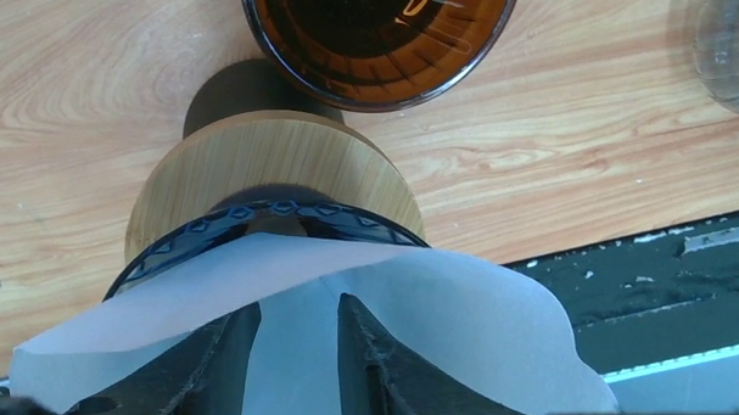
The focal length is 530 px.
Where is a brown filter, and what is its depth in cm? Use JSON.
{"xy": [379, 16], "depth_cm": 24.8}
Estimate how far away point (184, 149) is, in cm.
15.5
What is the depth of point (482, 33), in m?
0.21
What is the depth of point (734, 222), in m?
0.35
